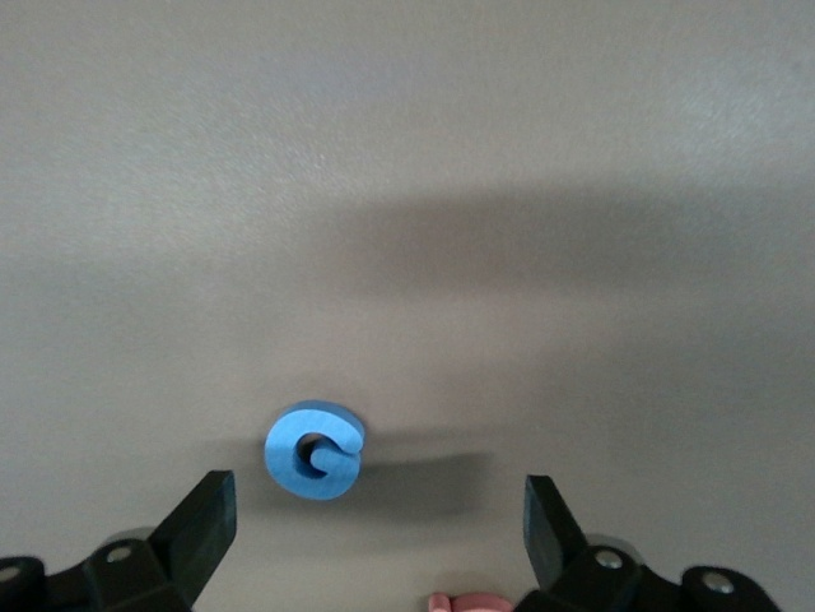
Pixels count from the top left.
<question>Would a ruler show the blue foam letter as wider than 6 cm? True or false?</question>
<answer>false</answer>
